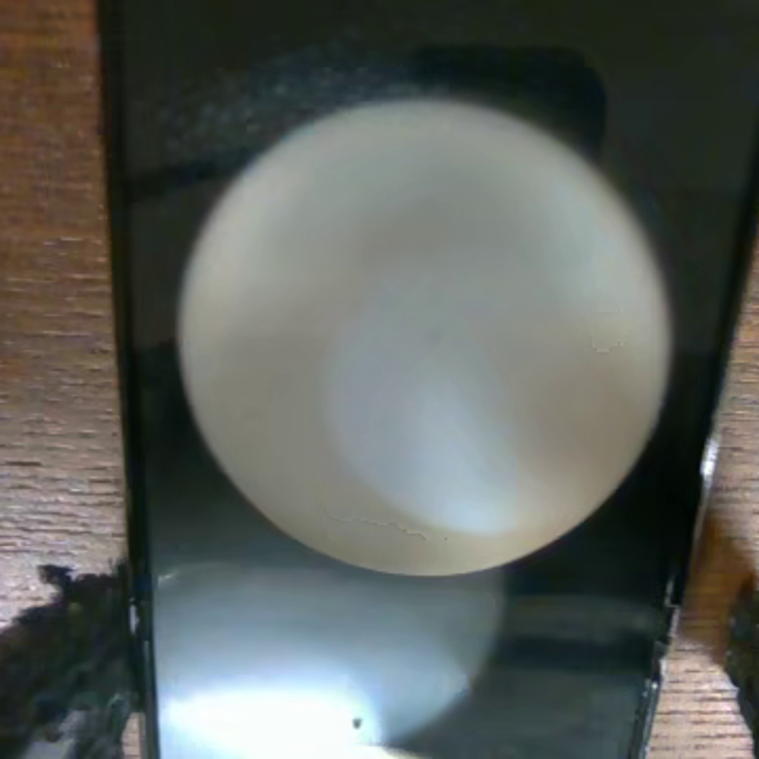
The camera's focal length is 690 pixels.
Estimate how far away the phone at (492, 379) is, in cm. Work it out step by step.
Real size ~ 7.7 cm
Edges: (121, 379), (722, 379)
Size in pixels = 722 - 121 = 601 px
Depth = focal length * real size / size in pixels = 690 * 7.7 / 601 = 8.8 cm
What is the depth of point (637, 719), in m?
0.10
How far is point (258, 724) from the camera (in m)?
0.10
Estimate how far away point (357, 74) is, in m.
0.07
